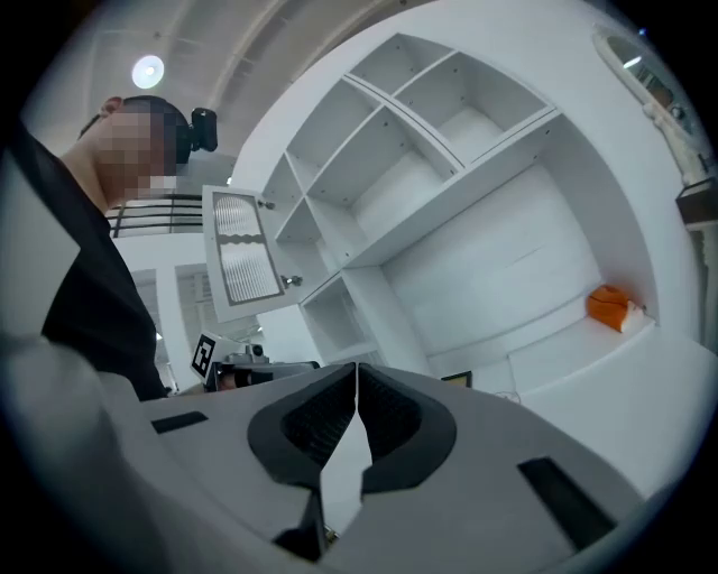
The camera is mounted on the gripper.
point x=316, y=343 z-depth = 634mm
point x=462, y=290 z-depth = 531mm
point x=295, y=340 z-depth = 1252mm
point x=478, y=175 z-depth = 297mm
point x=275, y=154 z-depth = 1098mm
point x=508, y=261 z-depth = 432mm
